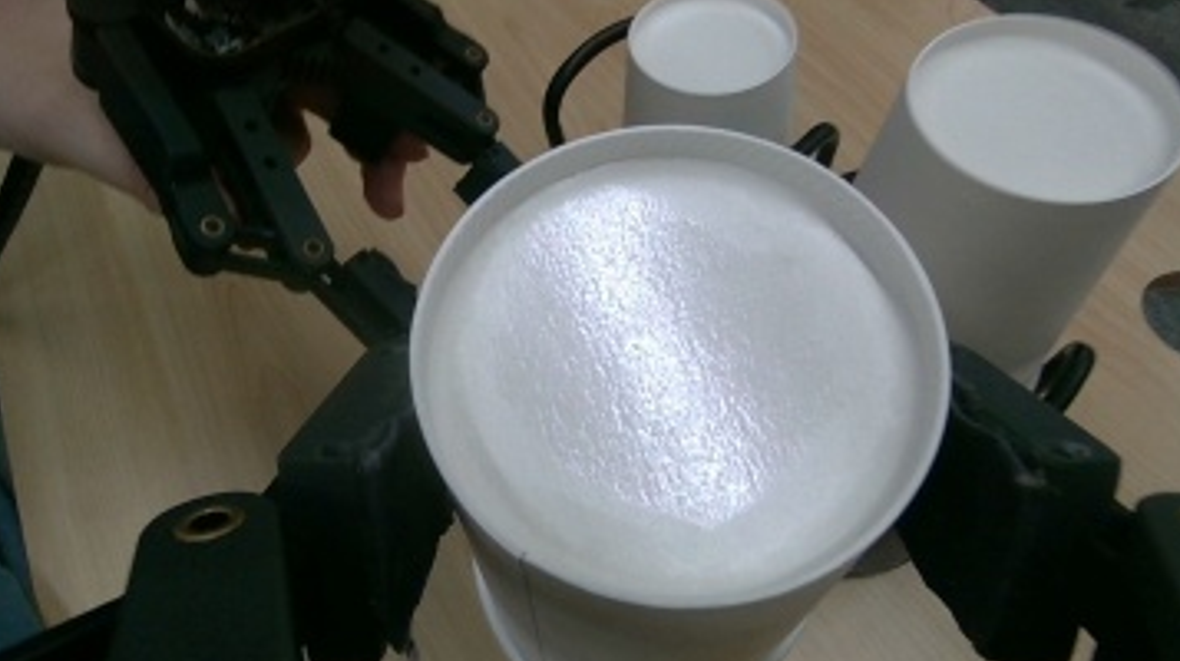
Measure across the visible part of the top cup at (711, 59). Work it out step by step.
Real span ≈ 5.1 cm
Endpoints: (631, 54), (792, 65)
Span in pixels = sqrt((792 - 631)^2 + (65 - 54)^2) = 161 px
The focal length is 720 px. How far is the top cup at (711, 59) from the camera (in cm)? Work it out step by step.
Distance from the camera = focal length * real span / span in pixels = 720 * 5.1 / 161 = 22.8 cm
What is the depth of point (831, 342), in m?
0.08
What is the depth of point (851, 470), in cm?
7.2
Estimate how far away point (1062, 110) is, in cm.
16.4
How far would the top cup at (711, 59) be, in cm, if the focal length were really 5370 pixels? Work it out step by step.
Distance from the camera = focal length * real span / span in pixels = 5370 * 5.1 / 161 = 170.1 cm
